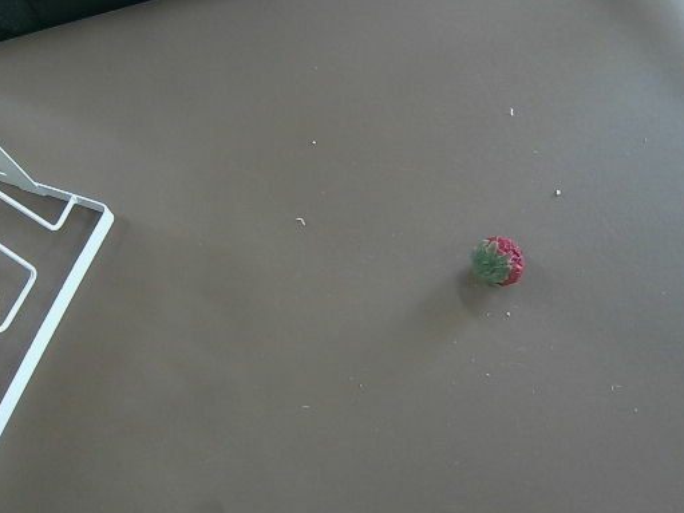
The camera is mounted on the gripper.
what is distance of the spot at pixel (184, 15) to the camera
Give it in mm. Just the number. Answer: 496
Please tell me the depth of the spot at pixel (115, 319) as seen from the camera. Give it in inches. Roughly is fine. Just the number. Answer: 16
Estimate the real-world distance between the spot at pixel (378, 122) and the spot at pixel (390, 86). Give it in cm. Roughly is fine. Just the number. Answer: 3
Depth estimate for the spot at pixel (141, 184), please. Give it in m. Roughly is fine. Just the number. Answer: 0.44
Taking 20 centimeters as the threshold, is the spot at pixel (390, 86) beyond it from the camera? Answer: yes
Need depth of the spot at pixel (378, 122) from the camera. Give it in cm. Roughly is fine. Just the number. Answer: 45
